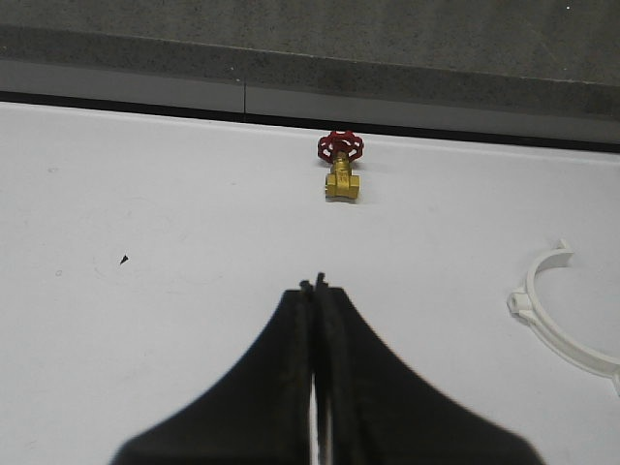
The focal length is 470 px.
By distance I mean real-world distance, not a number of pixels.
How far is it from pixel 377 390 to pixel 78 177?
0.486 meters

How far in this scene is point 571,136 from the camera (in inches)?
24.02

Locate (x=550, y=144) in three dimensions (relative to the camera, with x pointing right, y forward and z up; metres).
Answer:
(0.310, 0.620, 0.086)

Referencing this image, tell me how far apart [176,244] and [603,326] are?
383 mm

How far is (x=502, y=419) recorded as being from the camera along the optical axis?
34.6cm

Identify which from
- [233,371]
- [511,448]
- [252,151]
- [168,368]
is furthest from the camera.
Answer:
[252,151]

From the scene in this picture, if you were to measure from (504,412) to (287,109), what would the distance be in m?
0.401

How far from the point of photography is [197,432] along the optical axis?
61mm

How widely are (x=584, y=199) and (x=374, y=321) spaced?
317 millimetres

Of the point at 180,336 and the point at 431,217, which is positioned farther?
the point at 431,217

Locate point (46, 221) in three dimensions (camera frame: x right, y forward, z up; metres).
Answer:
(-0.243, 0.441, -0.010)

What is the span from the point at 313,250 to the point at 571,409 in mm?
239

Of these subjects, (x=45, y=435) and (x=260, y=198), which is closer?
(x=45, y=435)

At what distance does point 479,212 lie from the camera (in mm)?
512

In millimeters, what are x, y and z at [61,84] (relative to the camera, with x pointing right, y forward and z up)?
(-294, 565, 149)

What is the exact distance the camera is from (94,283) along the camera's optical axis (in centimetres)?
39.7

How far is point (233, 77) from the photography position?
553 mm

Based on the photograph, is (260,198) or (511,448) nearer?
(511,448)

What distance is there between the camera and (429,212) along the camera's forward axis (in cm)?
50.4

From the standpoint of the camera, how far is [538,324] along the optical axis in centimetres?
39.6

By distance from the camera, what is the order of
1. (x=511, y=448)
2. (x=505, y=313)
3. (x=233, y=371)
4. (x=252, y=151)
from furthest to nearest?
(x=252, y=151) > (x=505, y=313) > (x=233, y=371) > (x=511, y=448)

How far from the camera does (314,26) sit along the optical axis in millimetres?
520

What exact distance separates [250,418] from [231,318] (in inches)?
12.97
